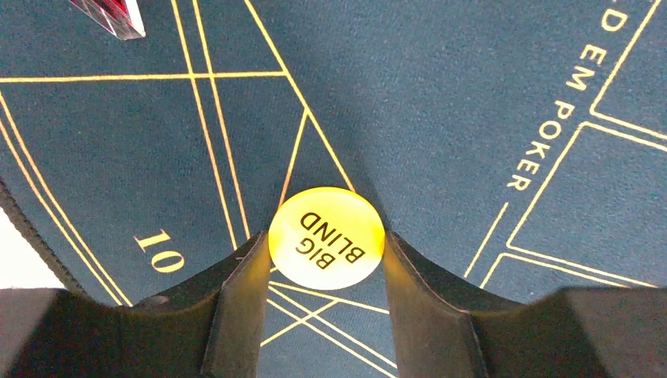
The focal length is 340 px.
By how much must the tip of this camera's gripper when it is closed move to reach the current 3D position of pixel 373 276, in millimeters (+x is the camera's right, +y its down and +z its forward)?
(20, 21, 11)

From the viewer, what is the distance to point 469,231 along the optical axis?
14.9 centimetres

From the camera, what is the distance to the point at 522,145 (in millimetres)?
132

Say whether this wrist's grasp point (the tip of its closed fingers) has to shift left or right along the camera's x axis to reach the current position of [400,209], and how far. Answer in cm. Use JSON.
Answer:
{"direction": "right", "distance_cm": 3.0}

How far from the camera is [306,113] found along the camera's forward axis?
12.8cm

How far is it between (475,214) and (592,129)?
5.4 centimetres

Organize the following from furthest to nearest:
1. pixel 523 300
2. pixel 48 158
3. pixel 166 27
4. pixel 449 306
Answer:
pixel 523 300
pixel 48 158
pixel 166 27
pixel 449 306

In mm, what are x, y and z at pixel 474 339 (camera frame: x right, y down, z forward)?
(21, 22, 51)

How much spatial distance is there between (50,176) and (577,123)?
21.4cm

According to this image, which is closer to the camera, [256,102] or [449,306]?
[449,306]

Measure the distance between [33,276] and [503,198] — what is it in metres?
0.228

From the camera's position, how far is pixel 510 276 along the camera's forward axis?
15.9 cm

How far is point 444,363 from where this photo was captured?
63mm

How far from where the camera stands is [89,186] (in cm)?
14.3

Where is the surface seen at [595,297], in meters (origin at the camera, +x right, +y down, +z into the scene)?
(0.026, 0.010, 0.033)

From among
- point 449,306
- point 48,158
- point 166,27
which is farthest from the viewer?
point 48,158

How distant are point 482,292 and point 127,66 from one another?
13.8 cm

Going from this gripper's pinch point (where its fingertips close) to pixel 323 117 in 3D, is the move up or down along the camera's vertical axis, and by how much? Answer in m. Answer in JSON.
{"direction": "up", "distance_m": 0.047}

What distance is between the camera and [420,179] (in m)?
0.139

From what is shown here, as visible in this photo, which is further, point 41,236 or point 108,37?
point 41,236

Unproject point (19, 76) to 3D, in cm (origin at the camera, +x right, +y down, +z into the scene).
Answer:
(-11.7, -4.3, 12.5)

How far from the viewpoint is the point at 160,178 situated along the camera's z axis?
0.462 feet

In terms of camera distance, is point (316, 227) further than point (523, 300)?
No

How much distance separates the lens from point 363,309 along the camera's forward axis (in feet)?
0.554

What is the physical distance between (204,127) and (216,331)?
0.087m

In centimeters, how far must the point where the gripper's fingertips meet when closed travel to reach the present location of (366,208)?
2.2

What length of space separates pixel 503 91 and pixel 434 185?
43 mm
